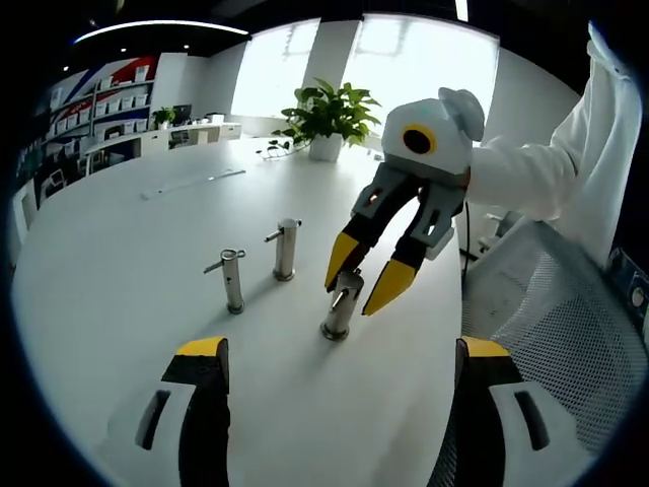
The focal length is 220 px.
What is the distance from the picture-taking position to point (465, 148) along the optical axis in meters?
0.132

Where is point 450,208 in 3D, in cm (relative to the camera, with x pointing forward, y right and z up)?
(15.7, 9.3, 3.2)

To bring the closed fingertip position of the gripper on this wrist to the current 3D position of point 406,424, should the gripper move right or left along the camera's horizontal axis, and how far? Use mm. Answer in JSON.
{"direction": "right", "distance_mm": 50}

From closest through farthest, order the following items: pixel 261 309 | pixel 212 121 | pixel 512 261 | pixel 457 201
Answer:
pixel 457 201 → pixel 261 309 → pixel 512 261 → pixel 212 121

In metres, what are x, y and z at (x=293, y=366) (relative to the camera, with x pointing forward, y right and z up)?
(0.148, -0.035, -0.094)

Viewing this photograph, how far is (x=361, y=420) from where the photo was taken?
0.390 feet

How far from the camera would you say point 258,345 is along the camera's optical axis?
6.12 inches

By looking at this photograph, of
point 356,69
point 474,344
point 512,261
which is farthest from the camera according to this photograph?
point 356,69

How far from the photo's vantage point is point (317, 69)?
2178 millimetres

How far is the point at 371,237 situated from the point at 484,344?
0.396ft

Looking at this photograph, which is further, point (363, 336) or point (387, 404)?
point (363, 336)

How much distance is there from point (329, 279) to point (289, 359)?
75mm

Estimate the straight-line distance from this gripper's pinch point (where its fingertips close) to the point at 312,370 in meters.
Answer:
0.056

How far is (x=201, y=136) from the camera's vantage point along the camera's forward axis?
2670mm

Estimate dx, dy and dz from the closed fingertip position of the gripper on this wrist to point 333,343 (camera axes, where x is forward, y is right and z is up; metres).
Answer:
(0.060, -0.007, -0.026)

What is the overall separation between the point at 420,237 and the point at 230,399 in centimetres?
18.7

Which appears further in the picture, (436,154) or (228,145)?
(228,145)

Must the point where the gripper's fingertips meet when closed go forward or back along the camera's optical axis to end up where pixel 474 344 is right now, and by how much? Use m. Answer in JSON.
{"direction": "back", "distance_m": 0.028}

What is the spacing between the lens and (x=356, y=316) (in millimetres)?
208

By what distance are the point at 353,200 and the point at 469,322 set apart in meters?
0.358

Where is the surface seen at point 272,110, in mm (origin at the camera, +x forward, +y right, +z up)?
(2864, -1064, 2242)

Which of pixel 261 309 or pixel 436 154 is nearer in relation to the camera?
pixel 436 154

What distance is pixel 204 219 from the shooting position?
29.0cm

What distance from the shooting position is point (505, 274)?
9.72 inches

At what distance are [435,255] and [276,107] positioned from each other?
11.958 ft

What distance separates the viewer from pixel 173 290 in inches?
6.70

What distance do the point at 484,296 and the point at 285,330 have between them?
28.1cm
